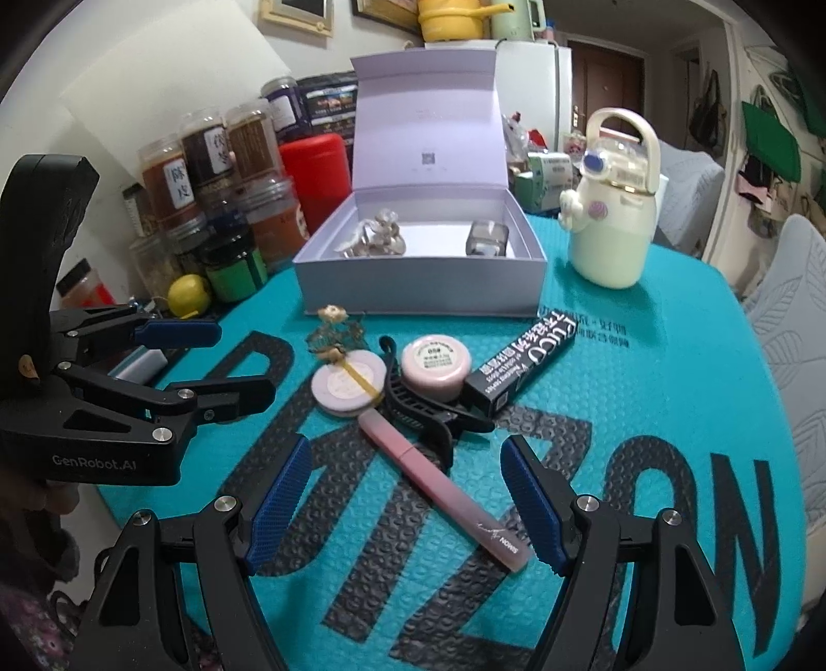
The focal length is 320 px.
Prompt: Suppose the image is mirrored top-to-bottom; is the round pink compact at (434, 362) then positioned lower in it than the box lid?
Response: No

Prompt: Suppose someone stood far beyond both objects, looking straight back toward the camera. Which would be farther from them, the round pink compact or the box lid?
Response: The round pink compact

